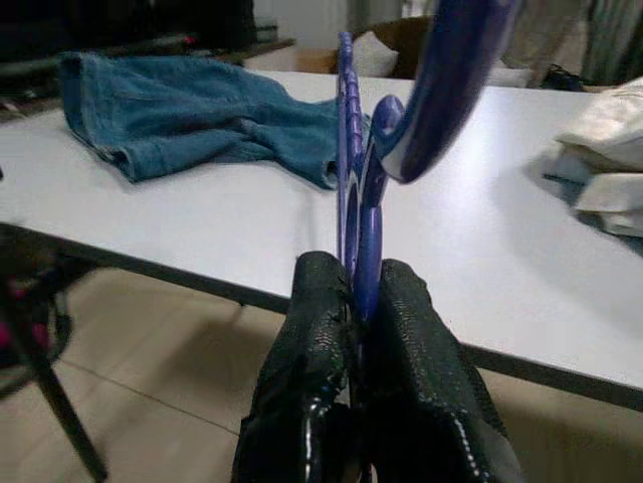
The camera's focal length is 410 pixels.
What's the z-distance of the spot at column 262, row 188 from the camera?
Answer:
38.8 centimetres
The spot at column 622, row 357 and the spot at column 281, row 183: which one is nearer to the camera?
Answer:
the spot at column 622, row 357
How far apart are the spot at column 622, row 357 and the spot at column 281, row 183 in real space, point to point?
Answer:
29.2 centimetres
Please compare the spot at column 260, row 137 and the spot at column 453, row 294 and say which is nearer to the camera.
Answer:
the spot at column 453, row 294
